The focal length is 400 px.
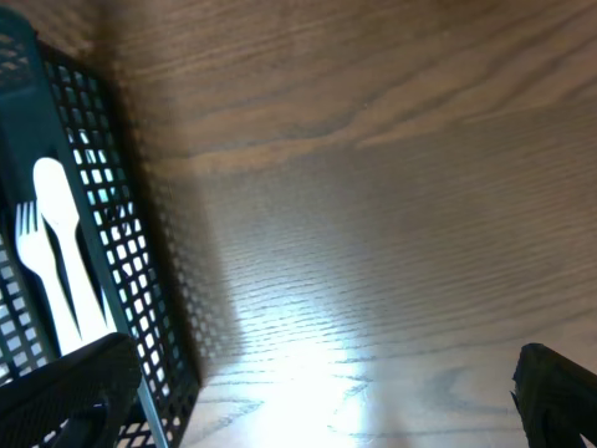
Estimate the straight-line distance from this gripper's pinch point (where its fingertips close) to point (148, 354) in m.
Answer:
0.204

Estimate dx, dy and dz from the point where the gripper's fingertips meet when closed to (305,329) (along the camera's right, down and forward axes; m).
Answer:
(0.000, 0.047, 0.219)

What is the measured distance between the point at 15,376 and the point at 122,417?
27.1 cm

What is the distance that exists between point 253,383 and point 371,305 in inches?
4.57

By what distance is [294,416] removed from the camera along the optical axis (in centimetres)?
32.9

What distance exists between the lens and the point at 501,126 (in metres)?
0.269

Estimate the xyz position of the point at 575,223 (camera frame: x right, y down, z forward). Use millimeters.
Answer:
(198, 0, 274)

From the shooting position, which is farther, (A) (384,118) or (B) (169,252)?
(B) (169,252)

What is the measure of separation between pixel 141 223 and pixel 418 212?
20.1cm

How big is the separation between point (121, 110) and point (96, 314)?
0.513 feet

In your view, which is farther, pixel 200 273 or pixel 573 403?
pixel 200 273

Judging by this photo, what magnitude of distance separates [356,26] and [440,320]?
0.220m

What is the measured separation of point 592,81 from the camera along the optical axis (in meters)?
0.256

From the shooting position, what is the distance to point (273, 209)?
30.0cm

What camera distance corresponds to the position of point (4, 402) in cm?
6.9

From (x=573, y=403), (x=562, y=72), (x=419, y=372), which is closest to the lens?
(x=573, y=403)

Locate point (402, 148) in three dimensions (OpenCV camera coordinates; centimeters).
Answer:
(7.3, -5.3, 28.0)

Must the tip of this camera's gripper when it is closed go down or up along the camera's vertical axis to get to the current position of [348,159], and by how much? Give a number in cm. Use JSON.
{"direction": "up", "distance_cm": 8.0}

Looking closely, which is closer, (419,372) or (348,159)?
(348,159)

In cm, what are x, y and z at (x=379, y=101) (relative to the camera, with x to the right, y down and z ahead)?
(5.7, -8.5, 27.6)

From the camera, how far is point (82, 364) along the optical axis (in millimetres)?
83

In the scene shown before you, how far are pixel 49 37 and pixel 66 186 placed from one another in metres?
0.106

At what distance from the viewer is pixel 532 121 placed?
266 mm

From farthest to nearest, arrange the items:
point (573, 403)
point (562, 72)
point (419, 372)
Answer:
point (419, 372) > point (562, 72) > point (573, 403)

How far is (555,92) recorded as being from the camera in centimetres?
26.1

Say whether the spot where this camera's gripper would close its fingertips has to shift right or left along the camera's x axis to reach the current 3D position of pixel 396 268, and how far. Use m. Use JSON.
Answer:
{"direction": "right", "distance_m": 0.067}

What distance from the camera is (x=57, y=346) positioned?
33.0cm
